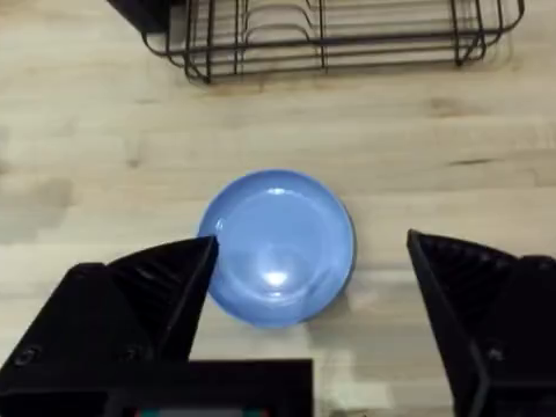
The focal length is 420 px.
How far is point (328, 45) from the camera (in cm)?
53.9
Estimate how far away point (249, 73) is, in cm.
54.4
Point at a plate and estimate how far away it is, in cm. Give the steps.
Pixel: (276, 246)
Opposite edges: (263, 171), (294, 323)
Apparent size = sqrt((294 - 263)**2 + (323 - 171)**2) = 155 px
True size ~ 17.5 cm
Depth = focal length * true size / apparent size = 420 * 17.5 / 155 = 47.4 cm
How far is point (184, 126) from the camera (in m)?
0.536
